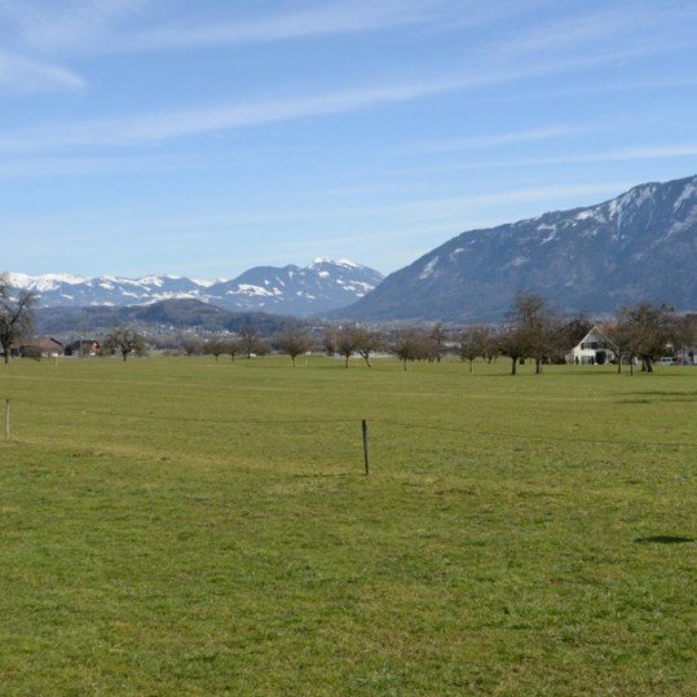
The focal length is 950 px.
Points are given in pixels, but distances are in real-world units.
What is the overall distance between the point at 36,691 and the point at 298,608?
4.01m

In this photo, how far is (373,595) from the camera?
1404 cm

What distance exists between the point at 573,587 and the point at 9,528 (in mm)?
11619

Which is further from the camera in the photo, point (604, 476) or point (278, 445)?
point (278, 445)

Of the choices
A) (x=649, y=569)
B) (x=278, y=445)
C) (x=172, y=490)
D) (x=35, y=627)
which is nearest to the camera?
(x=35, y=627)

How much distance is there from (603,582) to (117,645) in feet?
23.9

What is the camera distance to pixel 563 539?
17702mm

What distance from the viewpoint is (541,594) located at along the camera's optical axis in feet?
45.5

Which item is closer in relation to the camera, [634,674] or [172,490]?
[634,674]

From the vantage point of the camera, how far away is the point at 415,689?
33.5ft

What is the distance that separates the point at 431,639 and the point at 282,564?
4.72m

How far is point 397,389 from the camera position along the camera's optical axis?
79422 mm

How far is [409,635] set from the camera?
12.1m

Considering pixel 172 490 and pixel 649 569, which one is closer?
pixel 649 569

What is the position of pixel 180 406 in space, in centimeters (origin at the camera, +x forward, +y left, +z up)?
(5772, 1019, -354)

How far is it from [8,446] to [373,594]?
2357 cm

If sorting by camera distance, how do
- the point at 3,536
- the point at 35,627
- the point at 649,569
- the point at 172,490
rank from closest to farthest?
the point at 35,627, the point at 649,569, the point at 3,536, the point at 172,490

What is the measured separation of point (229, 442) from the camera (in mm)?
36128

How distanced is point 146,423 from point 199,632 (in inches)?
1335

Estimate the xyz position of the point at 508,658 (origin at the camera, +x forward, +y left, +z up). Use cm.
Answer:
(1113, -189, -366)

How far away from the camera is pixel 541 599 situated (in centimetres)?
1360

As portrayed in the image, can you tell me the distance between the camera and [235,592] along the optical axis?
565 inches

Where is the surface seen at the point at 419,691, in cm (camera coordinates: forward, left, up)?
(1017, -77, -369)
